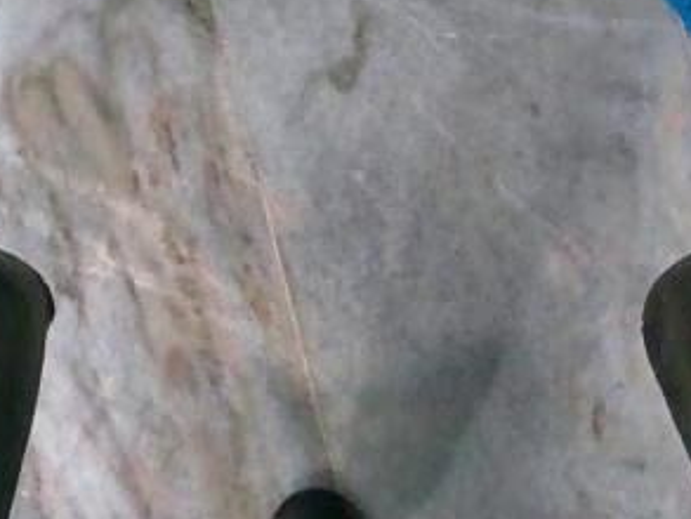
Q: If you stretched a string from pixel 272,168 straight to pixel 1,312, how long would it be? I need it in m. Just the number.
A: 0.60
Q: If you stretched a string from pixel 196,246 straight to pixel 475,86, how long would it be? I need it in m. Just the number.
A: 0.22
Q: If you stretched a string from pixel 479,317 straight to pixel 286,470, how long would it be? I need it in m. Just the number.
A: 0.17
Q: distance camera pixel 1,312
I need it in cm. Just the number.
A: 9
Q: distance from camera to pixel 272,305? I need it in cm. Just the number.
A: 67
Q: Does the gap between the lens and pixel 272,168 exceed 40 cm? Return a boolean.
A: true
